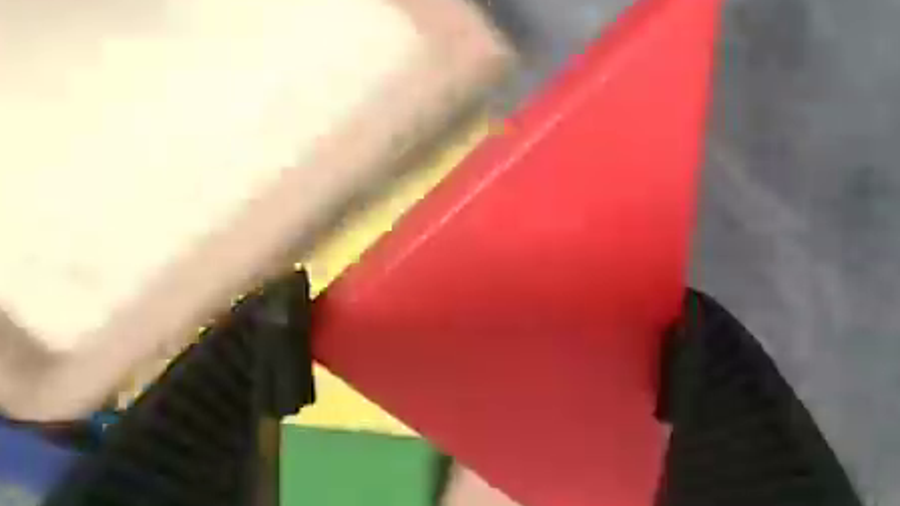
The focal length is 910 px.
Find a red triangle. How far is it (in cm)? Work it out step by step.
Pixel: (503, 322)
Endpoints: (396, 228), (685, 265)
Apparent size = √((685 - 396)² + (265 - 228)²) = 291 px
Actual size ≈ 3.9 cm
Distance from the camera = focal length · actual size / apparent size = 910 · 3.9 / 291 = 12.2 cm
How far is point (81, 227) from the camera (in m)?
0.174
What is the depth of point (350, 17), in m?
0.158
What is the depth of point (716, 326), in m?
0.120
